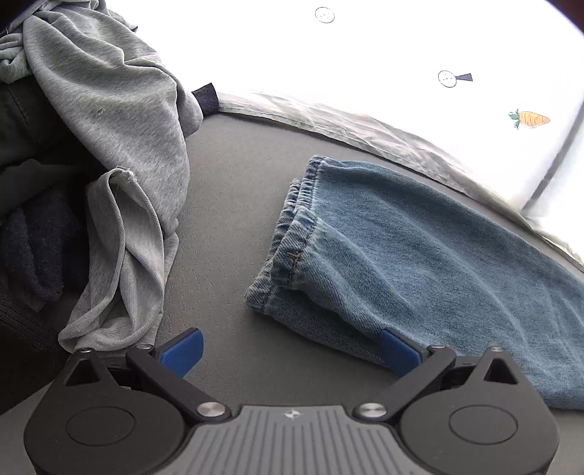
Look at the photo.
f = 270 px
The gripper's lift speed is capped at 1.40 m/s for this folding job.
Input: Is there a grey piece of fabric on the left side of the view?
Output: Yes, there is.
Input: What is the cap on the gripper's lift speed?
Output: The lift speed is capped at 1.40 m/s.
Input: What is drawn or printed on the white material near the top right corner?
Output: It has a small orange carrot with a green top on it.
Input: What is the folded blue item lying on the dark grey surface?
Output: It is a folded piece of denim clothing that looks like a pair of jeans.
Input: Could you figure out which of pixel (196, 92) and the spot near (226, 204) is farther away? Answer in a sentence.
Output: Depth comparison of pixel (196, 92) and the spot near (226, 204): the farther is pixel (196, 92).
